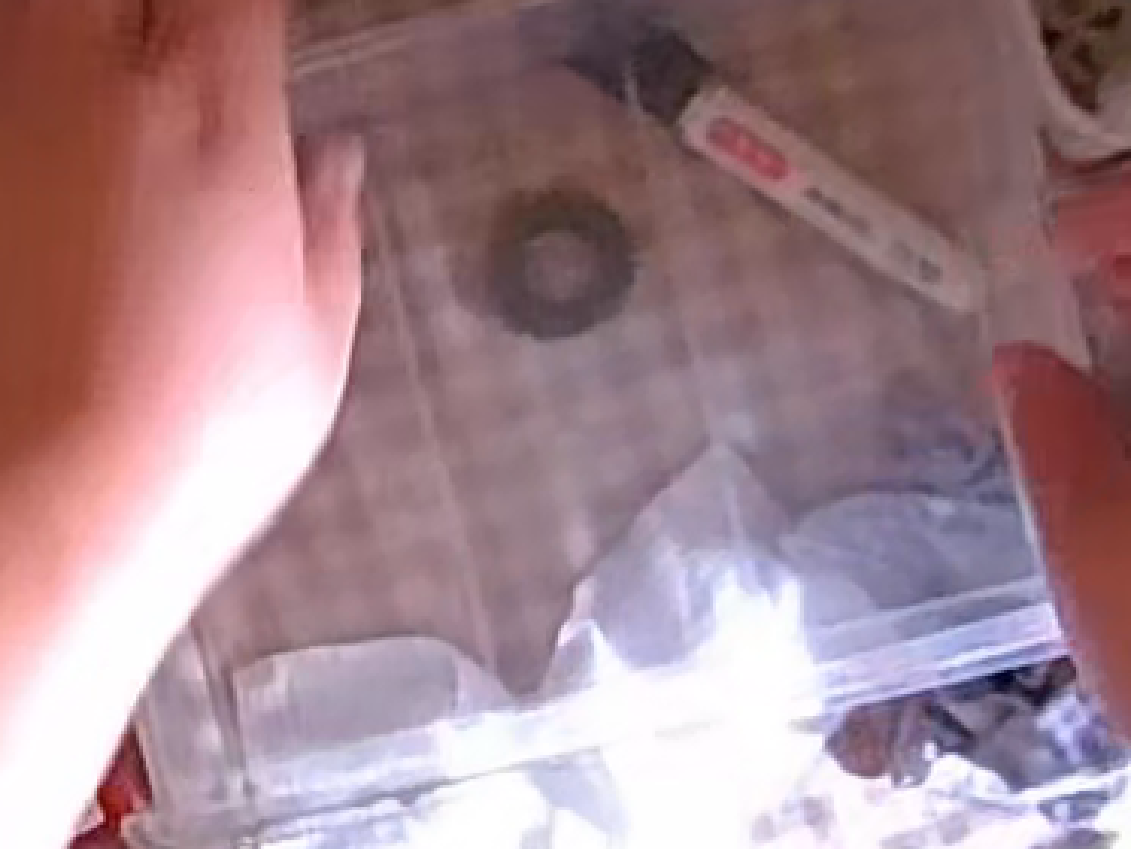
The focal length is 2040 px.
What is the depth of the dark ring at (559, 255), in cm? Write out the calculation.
Edges: (483, 263), (637, 263)
Real span ≈ 3.8 cm
Span in pixels = 637 − 483 = 154 px
Distance from the camera = focal length × real span / span in pixels = 2040 × 3.8 / 154 = 50.3 cm
